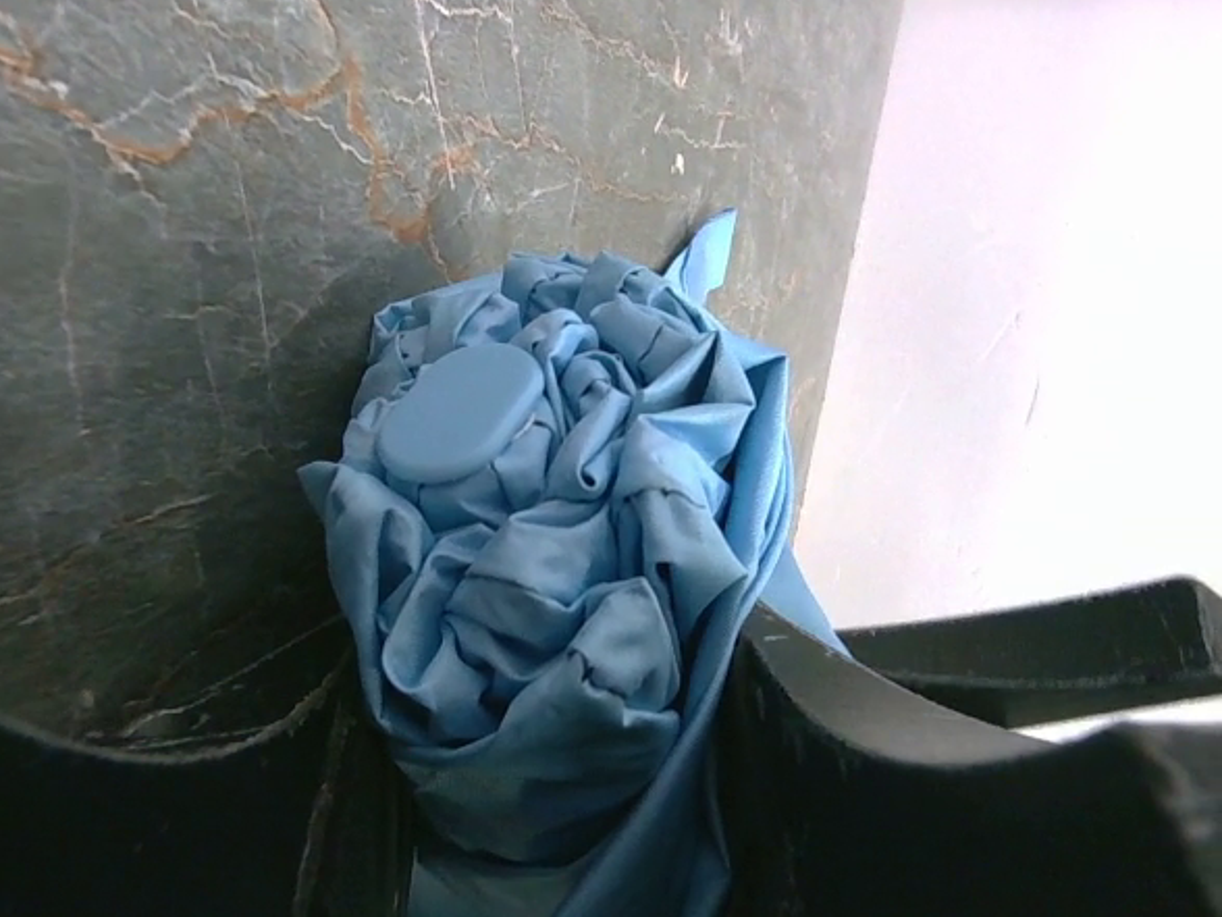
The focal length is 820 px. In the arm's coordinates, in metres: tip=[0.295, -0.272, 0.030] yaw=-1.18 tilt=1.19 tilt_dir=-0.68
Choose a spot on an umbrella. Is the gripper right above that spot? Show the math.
Umbrella: pixel (558, 591)
Where the gripper would land: (445, 547)
Offset right in the picture ≈ -0.048 m (measured in the arm's xy plane; from this camera angle, the point appears right of the landing spot)
Offset up in the picture ≈ 0.030 m (measured in the arm's xy plane; from this camera angle, the point appears below the landing spot)
Picture right, in the arm's axes = (cos(yaw), sin(yaw)) = (cos(-1.18), sin(-1.18)) = (0.381, -0.925)
Picture up, in the arm's axes = (-sin(yaw), cos(yaw)) = (0.925, 0.381)
Move = offset right * picture right + offset up * picture up = -0.048 * (0.381, -0.925) + 0.030 * (0.925, 0.381) = (0.009, 0.056) m
Target = tip + move = (0.295, -0.272) + (0.009, 0.056) = (0.304, -0.216) m
Distance to move = sqrt(0.009^2 + 0.056^2) = 0.057 m
Lined up (within 0.02 m)? 0.057 >= 0.02, so no
